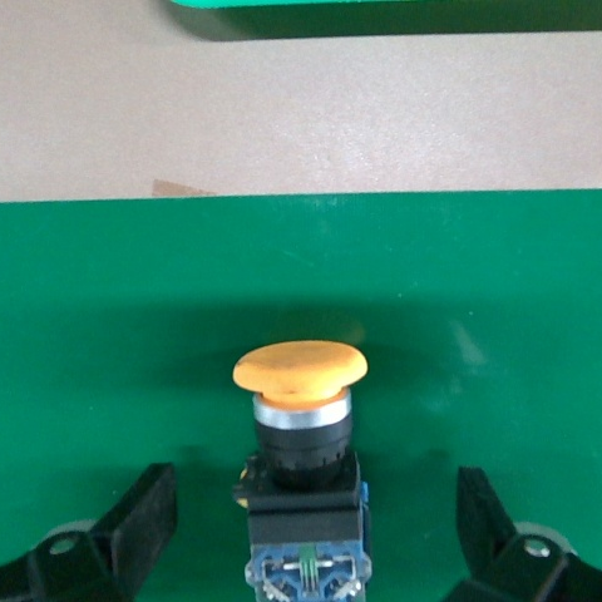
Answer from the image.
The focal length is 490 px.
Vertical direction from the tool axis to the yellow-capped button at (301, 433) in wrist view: Up.
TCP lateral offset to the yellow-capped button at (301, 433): Left 0.4 centimeters.
